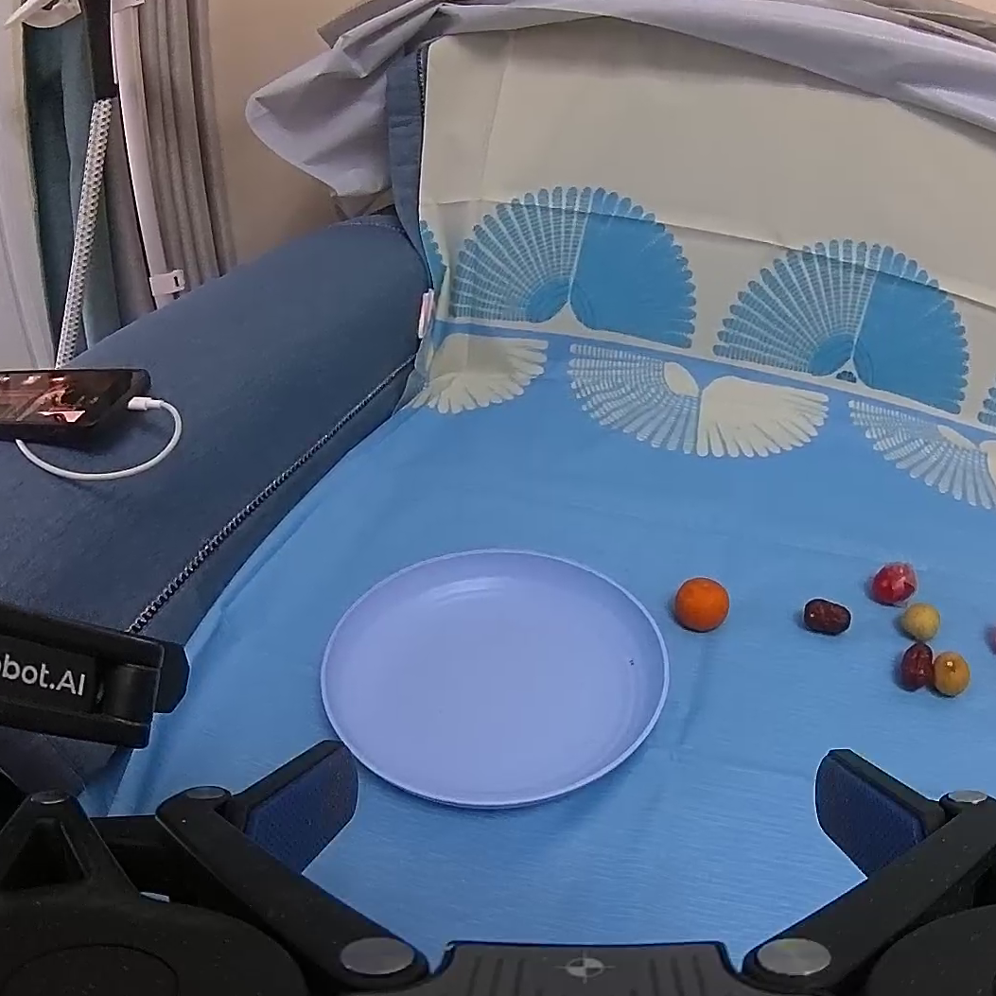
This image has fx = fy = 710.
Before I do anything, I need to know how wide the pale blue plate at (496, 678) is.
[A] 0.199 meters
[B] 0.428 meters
A
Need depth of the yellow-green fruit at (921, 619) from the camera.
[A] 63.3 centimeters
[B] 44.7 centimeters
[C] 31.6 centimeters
B
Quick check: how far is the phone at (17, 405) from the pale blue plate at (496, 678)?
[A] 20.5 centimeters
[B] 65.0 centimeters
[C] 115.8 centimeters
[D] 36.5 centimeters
D
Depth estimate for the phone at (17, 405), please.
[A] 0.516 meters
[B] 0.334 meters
B
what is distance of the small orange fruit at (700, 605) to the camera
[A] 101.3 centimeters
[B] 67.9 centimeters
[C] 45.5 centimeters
C
